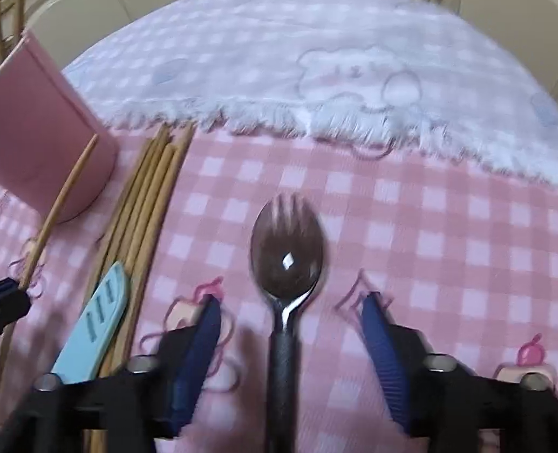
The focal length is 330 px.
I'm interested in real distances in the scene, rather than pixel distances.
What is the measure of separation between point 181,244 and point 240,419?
93mm

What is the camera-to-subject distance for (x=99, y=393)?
0.065 meters

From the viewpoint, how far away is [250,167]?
0.180 meters

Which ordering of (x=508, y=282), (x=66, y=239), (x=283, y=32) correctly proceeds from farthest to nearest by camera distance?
(x=283, y=32), (x=66, y=239), (x=508, y=282)

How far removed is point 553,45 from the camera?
35.7 centimetres

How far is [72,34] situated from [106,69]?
86.8 centimetres

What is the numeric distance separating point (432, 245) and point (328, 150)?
74mm

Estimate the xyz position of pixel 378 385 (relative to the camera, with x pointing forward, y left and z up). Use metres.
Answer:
(0.123, -0.041, -0.066)

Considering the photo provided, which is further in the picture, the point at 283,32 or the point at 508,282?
the point at 283,32

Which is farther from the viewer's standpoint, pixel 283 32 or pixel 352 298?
pixel 283 32

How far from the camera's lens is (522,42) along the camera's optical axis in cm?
41.4

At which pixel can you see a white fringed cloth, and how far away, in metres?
[344,62], 0.198 metres

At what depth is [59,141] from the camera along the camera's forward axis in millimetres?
159

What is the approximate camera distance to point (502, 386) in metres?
0.066

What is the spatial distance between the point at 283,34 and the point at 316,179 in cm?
13.5

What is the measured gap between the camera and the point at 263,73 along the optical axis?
0.209 metres

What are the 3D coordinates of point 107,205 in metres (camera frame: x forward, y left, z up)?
(0.193, 0.110, 0.013)

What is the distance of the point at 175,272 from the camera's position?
16.4cm
